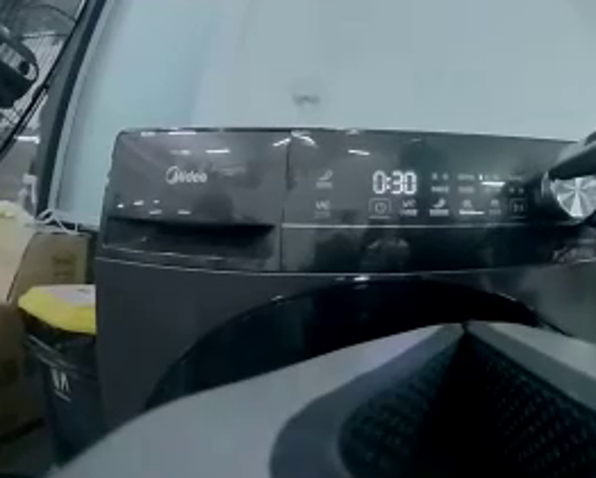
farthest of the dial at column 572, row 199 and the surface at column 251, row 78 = surface at column 251, row 78
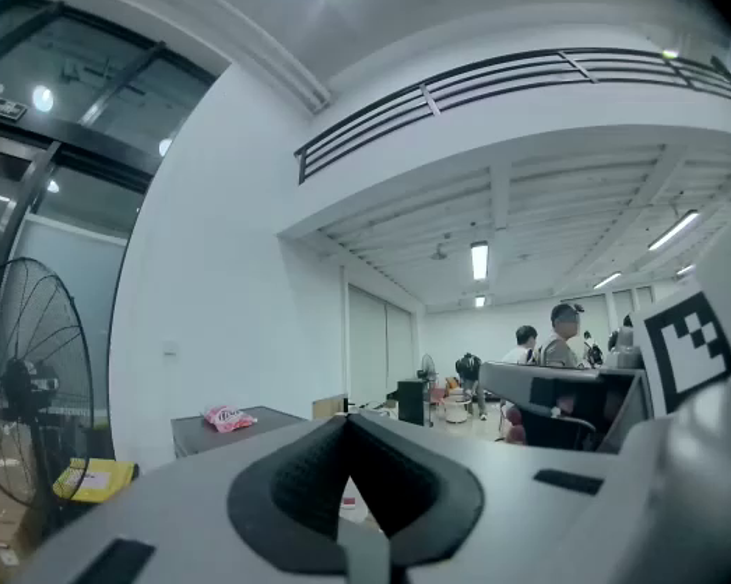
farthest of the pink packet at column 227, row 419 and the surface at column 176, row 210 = surface at column 176, row 210
